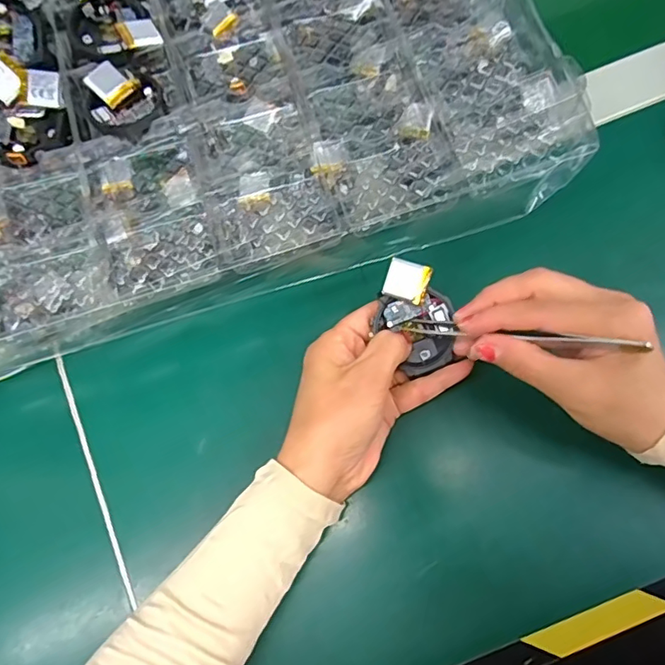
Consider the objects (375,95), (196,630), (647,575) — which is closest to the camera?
(196,630)

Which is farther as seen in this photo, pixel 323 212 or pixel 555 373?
pixel 323 212

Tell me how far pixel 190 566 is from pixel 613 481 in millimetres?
246

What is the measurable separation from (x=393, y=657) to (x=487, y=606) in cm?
6.3

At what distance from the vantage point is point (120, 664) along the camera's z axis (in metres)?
0.227

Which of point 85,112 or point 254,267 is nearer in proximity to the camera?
point 254,267

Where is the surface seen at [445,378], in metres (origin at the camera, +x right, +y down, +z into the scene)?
(0.065, 0.028, 0.286)

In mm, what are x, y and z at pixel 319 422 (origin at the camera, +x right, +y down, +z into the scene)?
(-6, 47, 255)

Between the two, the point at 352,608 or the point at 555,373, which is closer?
the point at 555,373

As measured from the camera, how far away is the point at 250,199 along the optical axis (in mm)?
321

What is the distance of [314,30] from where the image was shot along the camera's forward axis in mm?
372

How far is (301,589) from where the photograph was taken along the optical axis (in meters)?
0.282

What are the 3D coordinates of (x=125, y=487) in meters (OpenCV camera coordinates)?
(-0.128, 0.098, 0.312)

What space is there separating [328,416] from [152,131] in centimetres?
22.1

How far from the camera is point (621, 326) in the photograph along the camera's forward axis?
22.9 cm

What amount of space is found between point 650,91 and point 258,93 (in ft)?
0.890

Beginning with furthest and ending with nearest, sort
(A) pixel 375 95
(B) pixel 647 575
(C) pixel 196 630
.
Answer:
(A) pixel 375 95, (B) pixel 647 575, (C) pixel 196 630

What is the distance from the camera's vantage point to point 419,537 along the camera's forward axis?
0.294 m

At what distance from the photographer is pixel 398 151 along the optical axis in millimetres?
320

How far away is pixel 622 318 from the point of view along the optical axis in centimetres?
23.1

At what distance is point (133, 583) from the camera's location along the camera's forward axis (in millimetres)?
293

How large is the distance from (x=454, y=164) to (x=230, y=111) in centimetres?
14.9

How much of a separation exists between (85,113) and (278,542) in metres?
0.293
